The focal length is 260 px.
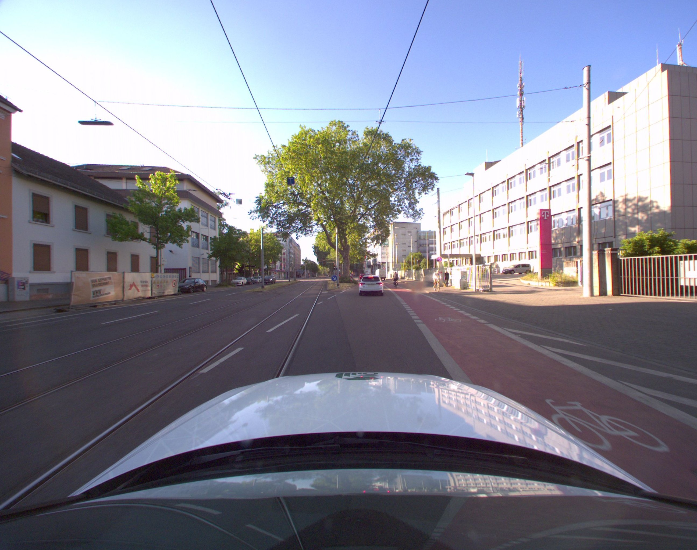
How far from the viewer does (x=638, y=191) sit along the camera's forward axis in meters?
30.1

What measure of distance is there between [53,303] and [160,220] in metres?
10.5

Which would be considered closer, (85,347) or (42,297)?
(85,347)

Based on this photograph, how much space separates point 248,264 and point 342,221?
4759 centimetres

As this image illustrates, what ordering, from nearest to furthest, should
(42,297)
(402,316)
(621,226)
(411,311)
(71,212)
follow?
(402,316), (411,311), (42,297), (71,212), (621,226)

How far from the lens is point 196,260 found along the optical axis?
3903 cm

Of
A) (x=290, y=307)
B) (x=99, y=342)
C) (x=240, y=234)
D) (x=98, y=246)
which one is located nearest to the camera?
(x=99, y=342)

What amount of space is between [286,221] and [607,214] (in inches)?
1648

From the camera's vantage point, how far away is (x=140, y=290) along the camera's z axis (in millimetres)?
17954

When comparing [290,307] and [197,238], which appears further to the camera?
[197,238]

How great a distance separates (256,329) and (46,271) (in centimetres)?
2046

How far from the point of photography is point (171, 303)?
15.9 metres

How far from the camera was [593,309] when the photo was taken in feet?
31.8

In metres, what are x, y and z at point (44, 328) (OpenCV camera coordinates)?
(-9.81, 1.73, 8.29)

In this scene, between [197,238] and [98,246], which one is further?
[197,238]

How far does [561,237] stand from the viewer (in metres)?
40.1

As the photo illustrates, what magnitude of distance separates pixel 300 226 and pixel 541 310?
33987 mm

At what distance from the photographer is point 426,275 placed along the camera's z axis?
40.2 m

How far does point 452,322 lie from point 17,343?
1146 cm

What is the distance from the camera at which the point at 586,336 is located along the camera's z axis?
20.1 ft

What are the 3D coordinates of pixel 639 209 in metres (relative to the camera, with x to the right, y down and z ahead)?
(32.87, -7.29, 30.01)

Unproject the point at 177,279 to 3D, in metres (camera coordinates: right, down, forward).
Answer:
(-15.48, 0.51, 22.98)

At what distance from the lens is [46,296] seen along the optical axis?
57.4 feet
